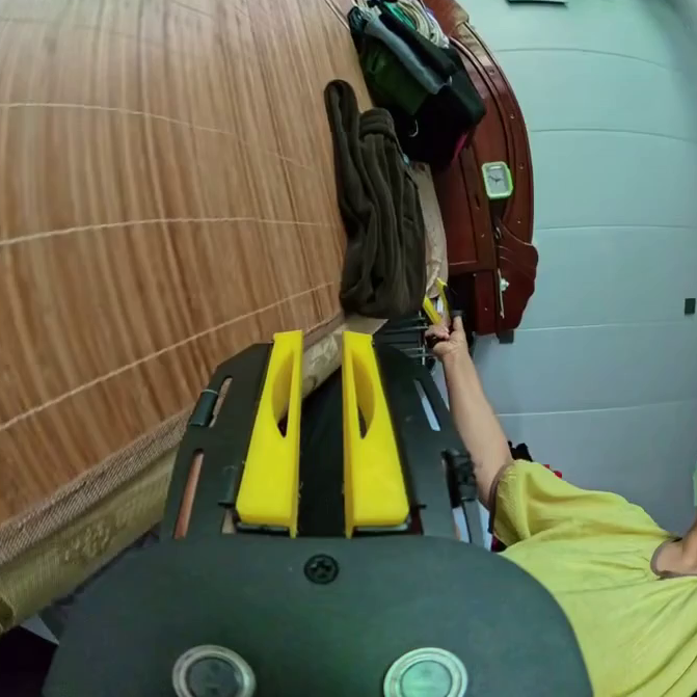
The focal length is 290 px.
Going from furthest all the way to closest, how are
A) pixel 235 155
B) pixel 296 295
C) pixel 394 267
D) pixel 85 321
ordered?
pixel 394 267, pixel 296 295, pixel 235 155, pixel 85 321

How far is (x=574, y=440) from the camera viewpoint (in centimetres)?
164.2

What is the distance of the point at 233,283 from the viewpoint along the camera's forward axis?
0.739 ft

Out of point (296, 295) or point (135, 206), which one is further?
point (296, 295)

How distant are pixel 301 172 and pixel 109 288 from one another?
0.281 meters

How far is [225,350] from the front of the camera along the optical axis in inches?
8.49

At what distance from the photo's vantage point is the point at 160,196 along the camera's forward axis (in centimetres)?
15.7

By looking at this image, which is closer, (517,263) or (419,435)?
(419,435)

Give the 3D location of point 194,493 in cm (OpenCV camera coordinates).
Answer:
(-3.7, 3.6, 6.1)

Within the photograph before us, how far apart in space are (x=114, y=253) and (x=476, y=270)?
4.652ft

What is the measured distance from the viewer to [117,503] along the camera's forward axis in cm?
12.7

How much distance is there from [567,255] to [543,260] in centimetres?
15.6

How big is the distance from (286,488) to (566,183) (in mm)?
1941

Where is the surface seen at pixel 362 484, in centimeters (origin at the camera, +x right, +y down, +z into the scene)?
(0.4, 3.4, 6.9)

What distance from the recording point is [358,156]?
1.375 feet

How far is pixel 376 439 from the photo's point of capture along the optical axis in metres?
0.081

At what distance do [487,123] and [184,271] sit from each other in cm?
166.3

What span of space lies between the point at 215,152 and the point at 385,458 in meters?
0.261

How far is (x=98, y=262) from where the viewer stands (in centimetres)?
12.2

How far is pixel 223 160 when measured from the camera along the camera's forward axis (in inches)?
8.20

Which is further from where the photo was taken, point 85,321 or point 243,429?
point 85,321

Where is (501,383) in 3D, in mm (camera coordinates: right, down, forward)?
(960, 222, 1711)

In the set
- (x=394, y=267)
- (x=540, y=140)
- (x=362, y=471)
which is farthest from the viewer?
(x=540, y=140)
